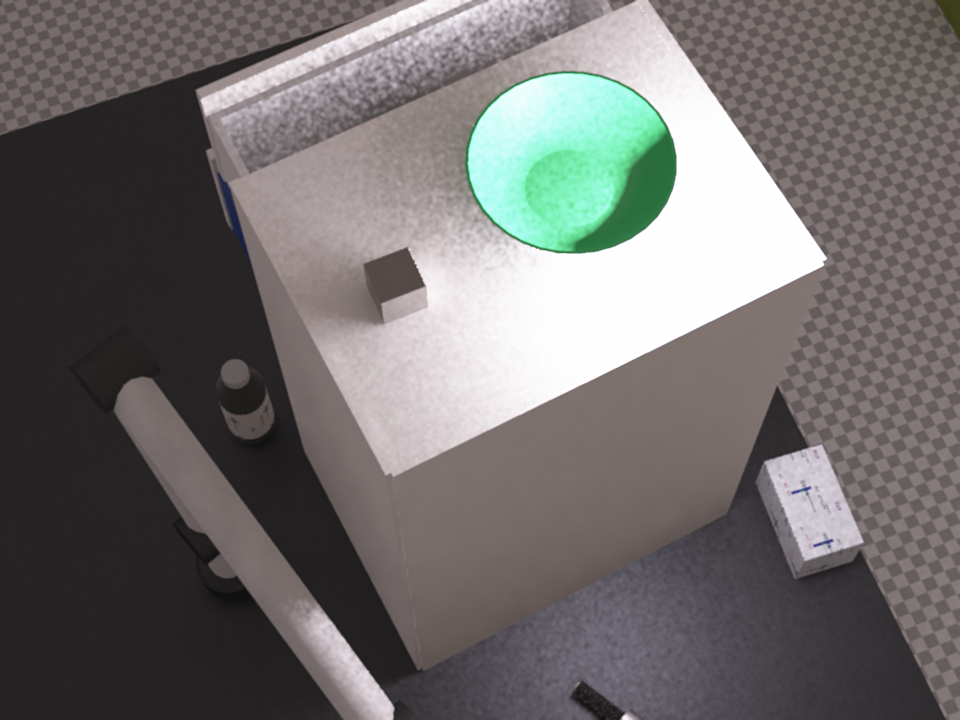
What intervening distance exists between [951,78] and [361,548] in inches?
76.17

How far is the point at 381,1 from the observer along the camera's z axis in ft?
11.018

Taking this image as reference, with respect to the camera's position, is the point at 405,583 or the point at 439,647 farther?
the point at 439,647

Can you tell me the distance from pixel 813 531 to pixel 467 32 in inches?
27.15

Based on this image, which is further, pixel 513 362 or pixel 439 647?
pixel 439 647

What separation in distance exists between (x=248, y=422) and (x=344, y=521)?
0.159 metres

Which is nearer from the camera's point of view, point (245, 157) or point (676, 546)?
point (245, 157)

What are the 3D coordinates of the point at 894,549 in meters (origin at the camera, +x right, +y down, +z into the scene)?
(0.711, 0.325, 2.884)

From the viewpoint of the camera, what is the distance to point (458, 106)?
4.701 ft

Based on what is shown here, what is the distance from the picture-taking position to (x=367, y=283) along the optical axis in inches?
53.20

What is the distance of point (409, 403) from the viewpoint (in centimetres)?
132.1

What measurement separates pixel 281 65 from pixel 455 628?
25.13 inches

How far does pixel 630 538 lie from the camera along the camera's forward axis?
1813mm

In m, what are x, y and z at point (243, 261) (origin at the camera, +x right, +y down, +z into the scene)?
(-0.291, -0.121, 2.072)

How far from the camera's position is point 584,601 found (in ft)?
6.210

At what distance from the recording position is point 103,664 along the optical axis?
6.125 ft

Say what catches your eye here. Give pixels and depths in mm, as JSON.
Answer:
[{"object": "cube", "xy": [396, 285], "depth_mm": 1320}, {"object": "bottle", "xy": [245, 402], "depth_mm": 1875}]

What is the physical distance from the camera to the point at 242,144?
1.525 meters
